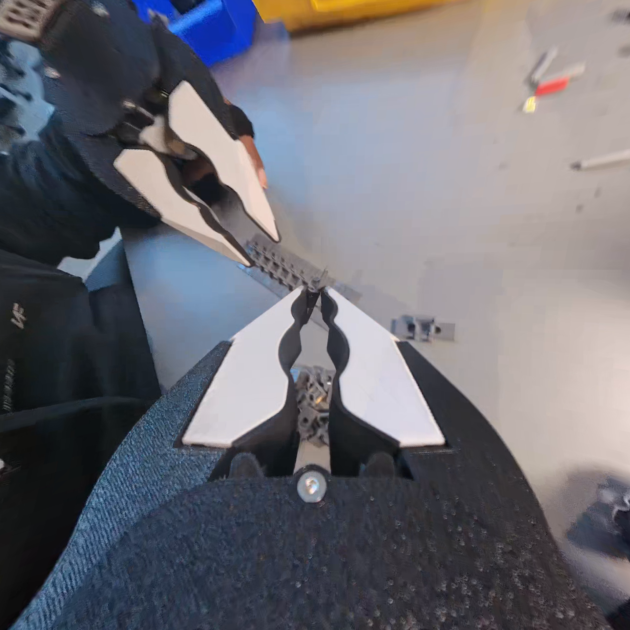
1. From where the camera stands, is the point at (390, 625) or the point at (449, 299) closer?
the point at (390, 625)
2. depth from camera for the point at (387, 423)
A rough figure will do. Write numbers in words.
three inches
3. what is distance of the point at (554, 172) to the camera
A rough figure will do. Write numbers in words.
seven inches
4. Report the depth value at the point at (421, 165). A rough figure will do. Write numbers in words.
eight inches
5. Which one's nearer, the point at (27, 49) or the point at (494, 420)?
the point at (494, 420)
